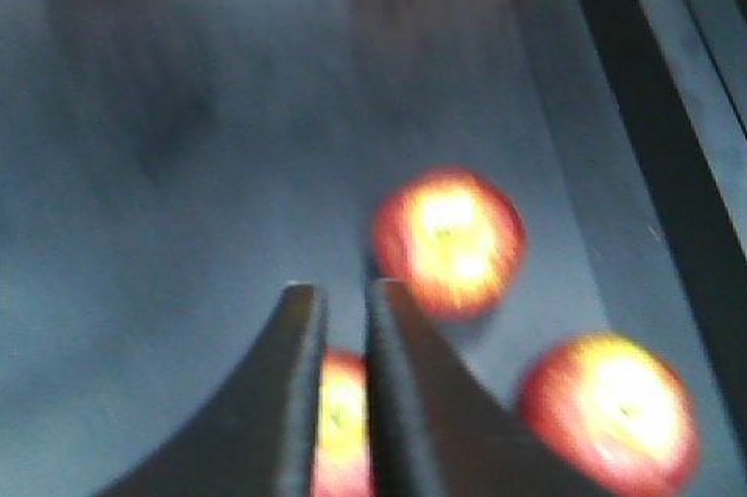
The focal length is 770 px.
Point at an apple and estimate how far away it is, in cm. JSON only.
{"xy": [446, 232], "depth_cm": 37.1}
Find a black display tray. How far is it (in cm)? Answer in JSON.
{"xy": [183, 120], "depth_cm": 49.1}
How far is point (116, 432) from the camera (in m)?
0.405
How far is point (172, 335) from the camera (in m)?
0.428
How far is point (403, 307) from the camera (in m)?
0.116
